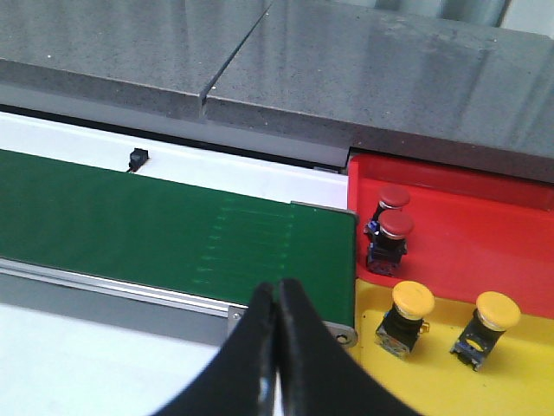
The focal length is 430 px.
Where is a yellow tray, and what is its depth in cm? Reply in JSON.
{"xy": [431, 381], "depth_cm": 40.5}
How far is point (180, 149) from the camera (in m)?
0.666
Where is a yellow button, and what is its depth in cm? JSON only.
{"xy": [414, 301], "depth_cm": 38.2}
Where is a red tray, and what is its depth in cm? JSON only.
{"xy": [481, 237], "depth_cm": 57.2}
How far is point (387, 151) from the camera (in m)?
0.611
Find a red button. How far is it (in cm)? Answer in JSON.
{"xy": [393, 195], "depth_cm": 49.9}
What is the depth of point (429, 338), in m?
0.442
